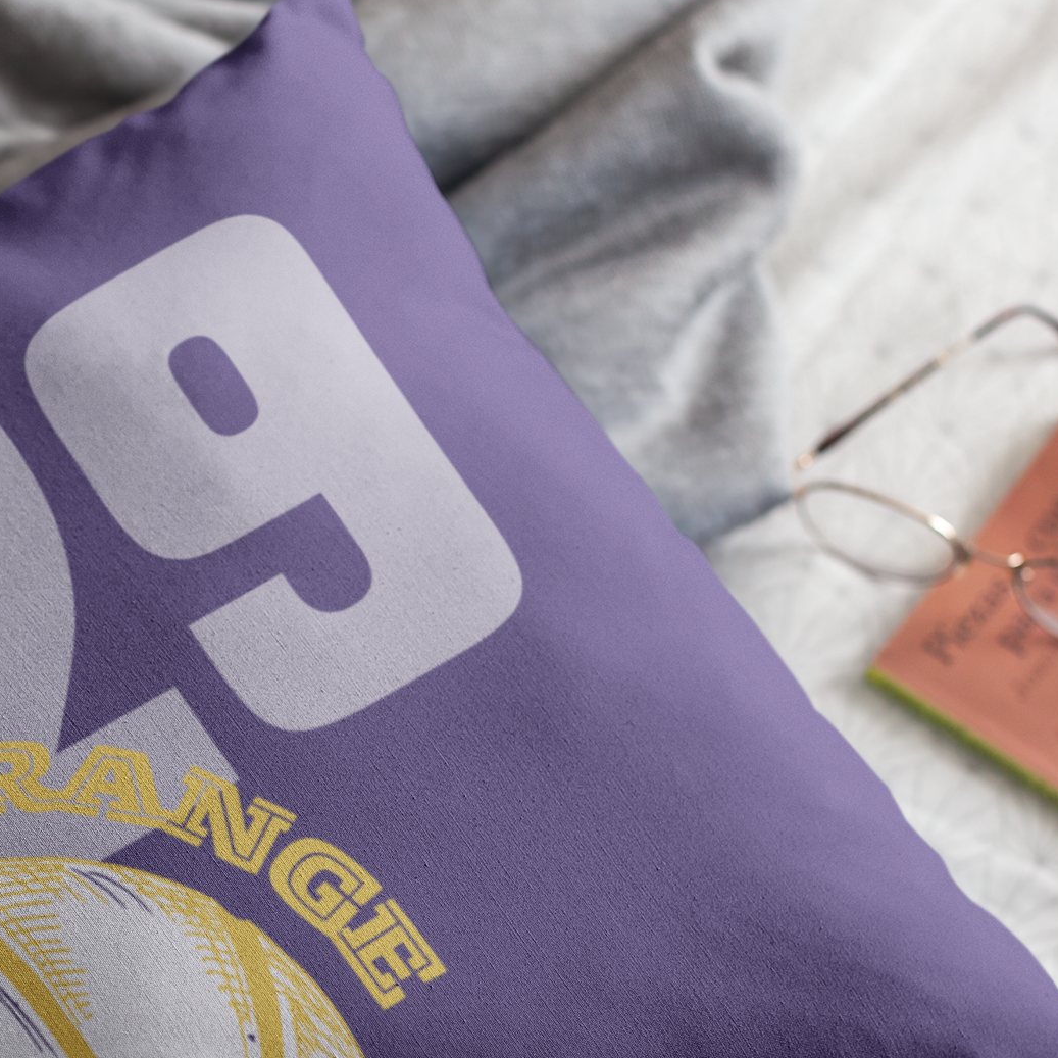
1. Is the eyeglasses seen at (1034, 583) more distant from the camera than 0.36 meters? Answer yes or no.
Yes
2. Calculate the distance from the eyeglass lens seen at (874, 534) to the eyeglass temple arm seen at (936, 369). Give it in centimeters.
About 5.6 centimeters
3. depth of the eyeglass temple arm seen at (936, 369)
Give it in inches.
About 19.4 inches
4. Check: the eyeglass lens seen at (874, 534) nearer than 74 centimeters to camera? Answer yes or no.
Yes
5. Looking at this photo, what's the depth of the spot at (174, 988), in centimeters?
About 30.8 centimeters
